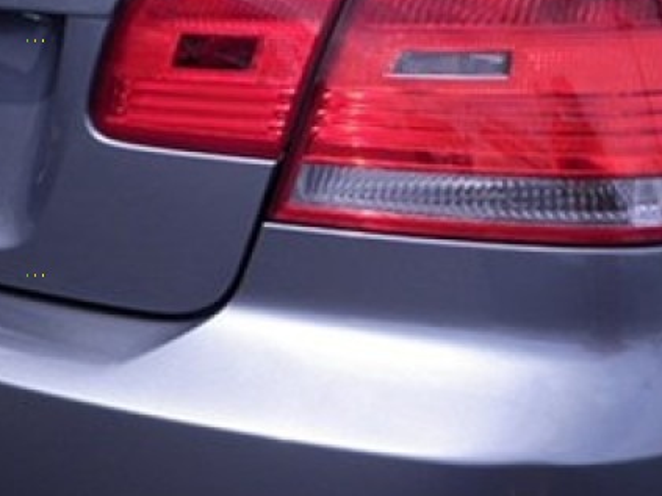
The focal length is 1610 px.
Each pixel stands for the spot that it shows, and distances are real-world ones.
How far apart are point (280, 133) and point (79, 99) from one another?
9.5 inches

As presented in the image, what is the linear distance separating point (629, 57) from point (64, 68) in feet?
1.87

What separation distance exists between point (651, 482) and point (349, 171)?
39 cm

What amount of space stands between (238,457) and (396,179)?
286 millimetres

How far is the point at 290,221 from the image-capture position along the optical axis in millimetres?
1483

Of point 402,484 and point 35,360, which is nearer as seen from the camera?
point 402,484

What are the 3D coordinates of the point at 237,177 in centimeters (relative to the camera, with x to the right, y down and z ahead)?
(-9, -6, 151)

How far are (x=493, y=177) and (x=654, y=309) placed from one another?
18cm

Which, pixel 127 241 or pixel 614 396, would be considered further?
pixel 127 241

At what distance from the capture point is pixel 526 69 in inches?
55.8

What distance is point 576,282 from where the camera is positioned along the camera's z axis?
1366 mm

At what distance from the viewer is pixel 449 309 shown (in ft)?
4.59

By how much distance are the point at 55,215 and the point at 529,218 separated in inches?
20.5

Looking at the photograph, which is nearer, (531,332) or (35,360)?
(531,332)

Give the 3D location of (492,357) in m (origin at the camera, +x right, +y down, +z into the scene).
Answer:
(0.14, 0.09, 1.37)

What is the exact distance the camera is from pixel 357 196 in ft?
4.79

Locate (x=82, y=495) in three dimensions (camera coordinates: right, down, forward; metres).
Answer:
(-0.24, 0.24, 1.57)

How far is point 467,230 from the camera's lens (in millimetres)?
1408

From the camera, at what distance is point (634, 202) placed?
1.38 metres

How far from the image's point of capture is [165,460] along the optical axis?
58.7 inches

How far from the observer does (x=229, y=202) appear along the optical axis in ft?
4.98
